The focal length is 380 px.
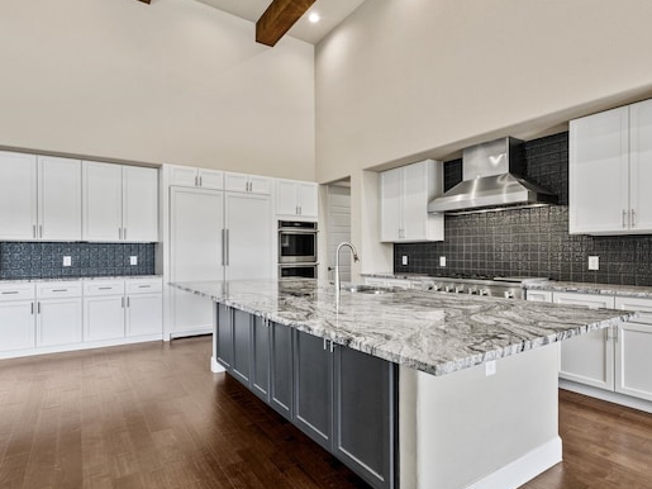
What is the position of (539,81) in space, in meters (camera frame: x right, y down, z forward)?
(1.86, -1.41, 3.28)

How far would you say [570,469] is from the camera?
6.36 ft

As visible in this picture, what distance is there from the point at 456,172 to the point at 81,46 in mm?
4867

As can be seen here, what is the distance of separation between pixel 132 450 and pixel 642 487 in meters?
2.66

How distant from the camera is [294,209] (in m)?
6.07

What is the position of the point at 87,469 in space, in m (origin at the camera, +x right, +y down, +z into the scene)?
(-1.25, 1.18, 1.96)

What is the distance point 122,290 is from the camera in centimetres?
468

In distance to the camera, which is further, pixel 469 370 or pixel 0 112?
pixel 0 112

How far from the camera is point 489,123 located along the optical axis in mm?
3706

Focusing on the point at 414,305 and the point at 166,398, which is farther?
the point at 166,398

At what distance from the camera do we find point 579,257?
3534 millimetres

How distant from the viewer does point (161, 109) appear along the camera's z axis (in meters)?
5.09

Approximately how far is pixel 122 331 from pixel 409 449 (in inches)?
170

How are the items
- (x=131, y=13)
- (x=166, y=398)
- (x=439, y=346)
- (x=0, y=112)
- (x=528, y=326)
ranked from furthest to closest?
(x=131, y=13)
(x=0, y=112)
(x=166, y=398)
(x=528, y=326)
(x=439, y=346)

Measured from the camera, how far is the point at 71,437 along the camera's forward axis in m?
2.30

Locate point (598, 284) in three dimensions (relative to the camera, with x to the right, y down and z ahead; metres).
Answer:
(2.39, 0.35, 3.31)

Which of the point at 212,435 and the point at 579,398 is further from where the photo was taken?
the point at 579,398

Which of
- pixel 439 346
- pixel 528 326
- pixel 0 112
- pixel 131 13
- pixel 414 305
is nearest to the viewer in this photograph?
pixel 439 346

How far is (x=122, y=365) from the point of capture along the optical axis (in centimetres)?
382

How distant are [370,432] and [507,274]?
3183 mm

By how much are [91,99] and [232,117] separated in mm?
1831

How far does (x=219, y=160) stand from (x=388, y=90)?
260 centimetres

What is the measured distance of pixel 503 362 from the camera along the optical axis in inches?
67.4
